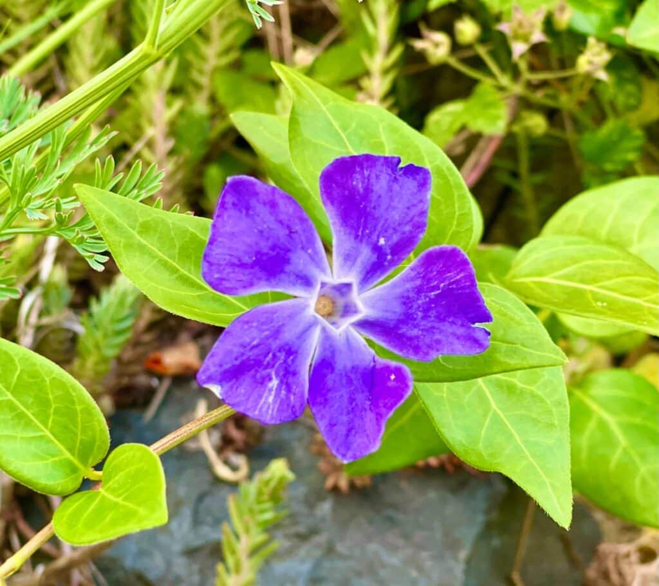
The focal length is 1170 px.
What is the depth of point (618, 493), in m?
0.25
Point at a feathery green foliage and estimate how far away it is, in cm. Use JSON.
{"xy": [252, 524], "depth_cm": 23.4}
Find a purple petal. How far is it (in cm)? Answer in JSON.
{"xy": [374, 214], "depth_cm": 17.5}
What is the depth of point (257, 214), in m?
0.17
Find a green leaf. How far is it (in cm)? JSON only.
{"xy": [376, 137], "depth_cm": 19.9}
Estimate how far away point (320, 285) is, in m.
0.18
